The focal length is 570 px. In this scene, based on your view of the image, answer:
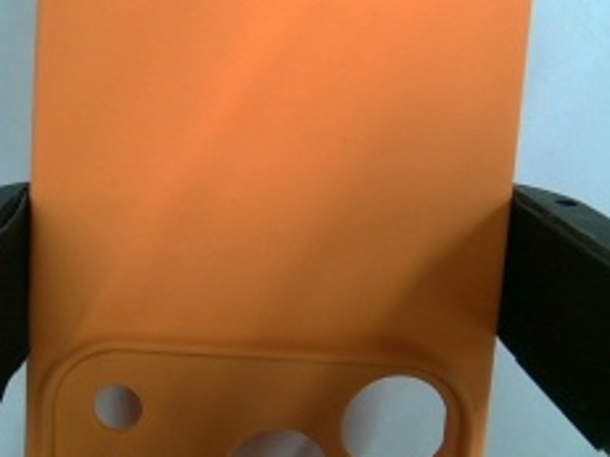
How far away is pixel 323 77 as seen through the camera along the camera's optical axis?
81 mm

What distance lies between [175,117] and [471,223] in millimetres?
45

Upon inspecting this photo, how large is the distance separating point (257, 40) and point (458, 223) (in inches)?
1.53

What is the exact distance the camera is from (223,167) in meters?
0.080

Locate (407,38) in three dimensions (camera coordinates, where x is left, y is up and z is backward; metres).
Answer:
(-0.014, 0.027, -0.082)

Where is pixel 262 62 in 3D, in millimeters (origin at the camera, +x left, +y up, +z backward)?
(6, 23, -79)

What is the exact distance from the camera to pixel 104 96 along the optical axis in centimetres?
7.7

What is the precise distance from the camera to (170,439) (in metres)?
0.082

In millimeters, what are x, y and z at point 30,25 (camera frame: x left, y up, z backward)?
(56, 42, -109)

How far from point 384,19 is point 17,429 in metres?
0.109

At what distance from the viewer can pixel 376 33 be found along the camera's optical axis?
8.1 cm

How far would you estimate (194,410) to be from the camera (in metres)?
0.082

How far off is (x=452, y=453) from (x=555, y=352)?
2.3cm

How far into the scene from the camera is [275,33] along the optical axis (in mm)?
79

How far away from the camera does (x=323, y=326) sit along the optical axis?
8.5cm

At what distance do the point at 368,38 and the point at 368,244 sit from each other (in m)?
0.029

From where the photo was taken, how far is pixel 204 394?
82 millimetres

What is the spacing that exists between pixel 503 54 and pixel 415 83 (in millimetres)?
13
